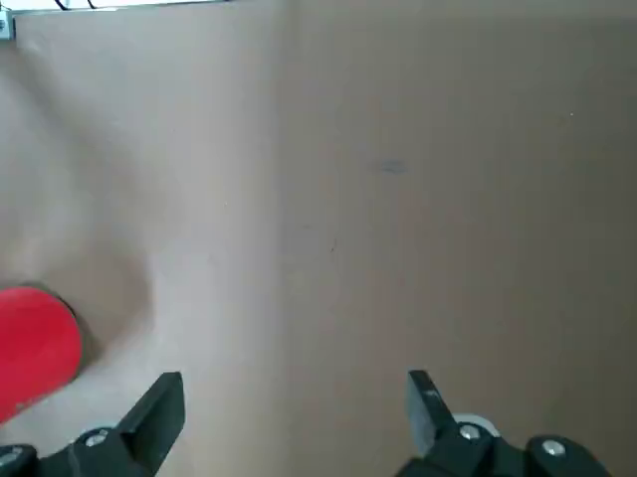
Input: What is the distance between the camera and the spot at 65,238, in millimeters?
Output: 619 millimeters.
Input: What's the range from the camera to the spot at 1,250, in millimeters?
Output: 625 millimeters.
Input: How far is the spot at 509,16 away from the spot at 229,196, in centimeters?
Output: 50.0 centimeters.
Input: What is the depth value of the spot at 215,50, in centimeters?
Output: 58.8 centimeters.
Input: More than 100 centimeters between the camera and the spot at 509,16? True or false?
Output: False.
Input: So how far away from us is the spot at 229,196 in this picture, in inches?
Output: 23.8 inches.
